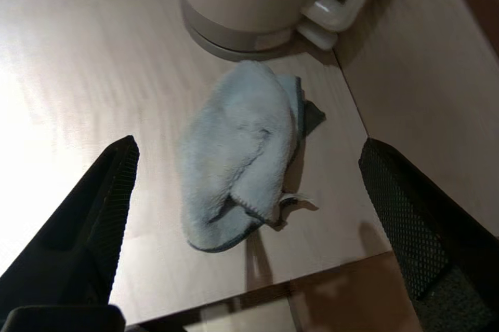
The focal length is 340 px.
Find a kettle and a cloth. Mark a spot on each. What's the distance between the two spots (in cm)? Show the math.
Kettle: at (254, 5), depth ≈ 28.0 cm
Cloth: at (239, 156), depth ≈ 26.9 cm
Gap across the image ≈ 12.8 cm
Depth gap = 28.0 - 26.9 = 1.1 cm
Total distance = √(gap across the image² + depth gap²) = √(12.8² + 1.1²) = 12.8 cm
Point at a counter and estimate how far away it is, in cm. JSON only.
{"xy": [21, 104], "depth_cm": 33.9}
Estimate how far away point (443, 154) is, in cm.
24.4
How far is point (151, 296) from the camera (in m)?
0.288
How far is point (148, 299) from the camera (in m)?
0.288
